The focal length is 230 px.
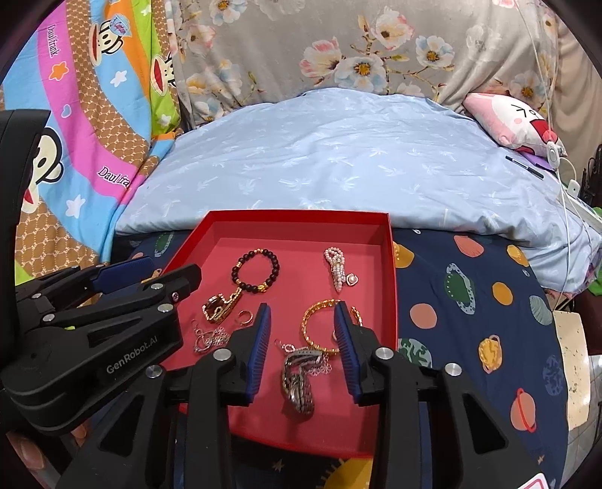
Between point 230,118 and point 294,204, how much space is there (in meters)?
0.736

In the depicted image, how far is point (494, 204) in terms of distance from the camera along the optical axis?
27.4cm

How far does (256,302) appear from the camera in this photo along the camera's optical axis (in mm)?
248

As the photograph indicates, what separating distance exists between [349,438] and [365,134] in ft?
1.961

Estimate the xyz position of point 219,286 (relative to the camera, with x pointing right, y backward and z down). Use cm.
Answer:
(-10.0, -27.0, 4.1)

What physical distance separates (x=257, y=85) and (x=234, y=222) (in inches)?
34.46

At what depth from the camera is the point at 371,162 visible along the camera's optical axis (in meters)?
0.393

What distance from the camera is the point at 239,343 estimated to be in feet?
0.286

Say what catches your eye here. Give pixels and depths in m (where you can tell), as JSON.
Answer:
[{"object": "pink plush", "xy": [516, 124]}, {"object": "red tray", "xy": [297, 215], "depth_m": 0.283}, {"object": "silver watch band", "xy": [299, 376]}, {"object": "dark blue planet-print sheet", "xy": [470, 301], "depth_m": 0.206}, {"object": "gold bangle", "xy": [320, 327]}]

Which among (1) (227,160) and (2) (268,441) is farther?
(1) (227,160)

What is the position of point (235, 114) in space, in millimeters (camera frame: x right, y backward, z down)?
(-276, -818, -574)

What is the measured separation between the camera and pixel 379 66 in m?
0.682

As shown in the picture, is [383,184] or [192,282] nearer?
[192,282]

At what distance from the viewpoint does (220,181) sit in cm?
40.3

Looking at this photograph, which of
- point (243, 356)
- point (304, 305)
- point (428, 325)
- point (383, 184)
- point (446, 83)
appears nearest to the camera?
point (243, 356)

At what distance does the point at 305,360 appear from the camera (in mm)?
181

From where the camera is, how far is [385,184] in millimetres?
334

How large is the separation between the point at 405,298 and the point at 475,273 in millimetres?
108
